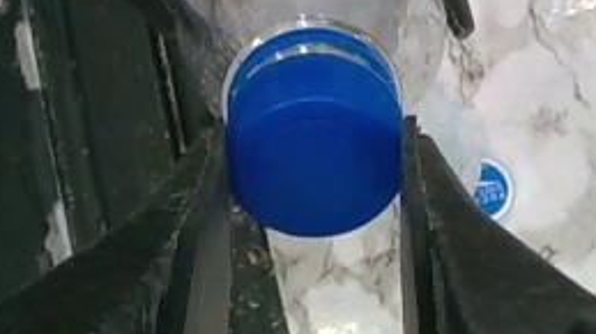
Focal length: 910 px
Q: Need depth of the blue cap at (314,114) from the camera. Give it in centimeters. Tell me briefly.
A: Roughly 14cm.
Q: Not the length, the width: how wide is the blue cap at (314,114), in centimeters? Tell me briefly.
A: Maybe 3cm.
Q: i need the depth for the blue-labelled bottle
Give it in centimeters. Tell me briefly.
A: Around 16cm.
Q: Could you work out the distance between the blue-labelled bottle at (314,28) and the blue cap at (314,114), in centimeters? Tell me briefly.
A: The distance is about 2cm.
